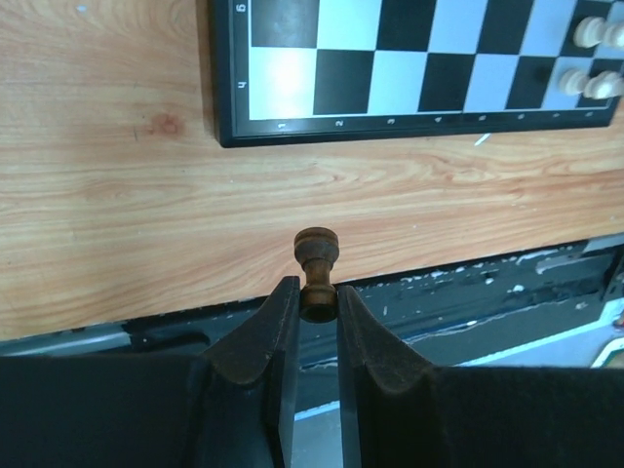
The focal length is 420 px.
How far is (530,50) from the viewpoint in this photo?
0.244 m

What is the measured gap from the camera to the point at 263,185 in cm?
24.2

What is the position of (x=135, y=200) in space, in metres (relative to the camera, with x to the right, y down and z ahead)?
(-0.092, -0.017, 0.219)

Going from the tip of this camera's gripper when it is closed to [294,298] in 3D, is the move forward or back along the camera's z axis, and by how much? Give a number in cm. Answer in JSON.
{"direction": "back", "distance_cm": 2.8}

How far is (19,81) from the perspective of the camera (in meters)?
0.177

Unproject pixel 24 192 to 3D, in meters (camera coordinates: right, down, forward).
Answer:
(-0.135, -0.019, 0.198)

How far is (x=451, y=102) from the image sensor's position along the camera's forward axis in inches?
9.53

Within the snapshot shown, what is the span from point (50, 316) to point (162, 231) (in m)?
0.078

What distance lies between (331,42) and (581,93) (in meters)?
0.186

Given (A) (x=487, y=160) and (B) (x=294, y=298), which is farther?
(A) (x=487, y=160)

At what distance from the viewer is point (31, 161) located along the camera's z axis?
0.193 metres

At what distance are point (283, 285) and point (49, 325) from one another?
0.571 feet

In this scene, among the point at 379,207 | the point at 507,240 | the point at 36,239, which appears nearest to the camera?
the point at 36,239

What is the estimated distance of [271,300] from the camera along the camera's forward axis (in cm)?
11.9

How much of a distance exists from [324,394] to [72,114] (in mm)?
272

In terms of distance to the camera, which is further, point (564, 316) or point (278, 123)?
point (564, 316)

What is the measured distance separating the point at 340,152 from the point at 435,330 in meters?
0.199

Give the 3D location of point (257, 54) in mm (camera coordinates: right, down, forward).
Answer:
(-24, -81, 191)

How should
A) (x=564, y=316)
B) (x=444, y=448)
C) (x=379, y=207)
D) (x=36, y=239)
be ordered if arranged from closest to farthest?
(x=444, y=448) → (x=36, y=239) → (x=379, y=207) → (x=564, y=316)

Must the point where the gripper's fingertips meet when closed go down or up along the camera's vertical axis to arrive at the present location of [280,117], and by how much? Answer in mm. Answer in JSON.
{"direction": "up", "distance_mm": 78}

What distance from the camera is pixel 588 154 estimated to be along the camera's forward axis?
1.094 ft

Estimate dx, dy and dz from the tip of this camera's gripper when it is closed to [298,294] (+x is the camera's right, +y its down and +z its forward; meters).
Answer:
(-0.006, -0.001, -0.020)

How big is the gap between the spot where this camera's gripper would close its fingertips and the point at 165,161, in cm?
11.6

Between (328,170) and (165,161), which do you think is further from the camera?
(328,170)

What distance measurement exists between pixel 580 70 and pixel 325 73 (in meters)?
0.170

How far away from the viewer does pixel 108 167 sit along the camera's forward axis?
206 mm

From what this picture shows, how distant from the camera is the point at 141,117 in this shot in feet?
0.659
